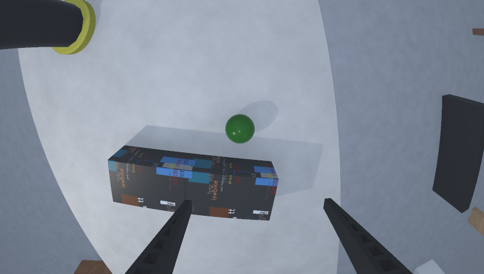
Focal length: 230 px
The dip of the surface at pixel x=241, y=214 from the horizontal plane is 0°.
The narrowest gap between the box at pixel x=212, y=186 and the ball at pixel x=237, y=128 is 3 cm.
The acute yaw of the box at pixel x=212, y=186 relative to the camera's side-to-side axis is 7°.
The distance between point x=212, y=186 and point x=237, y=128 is 8 cm.
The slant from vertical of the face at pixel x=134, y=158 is 0°.
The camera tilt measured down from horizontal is 72°.
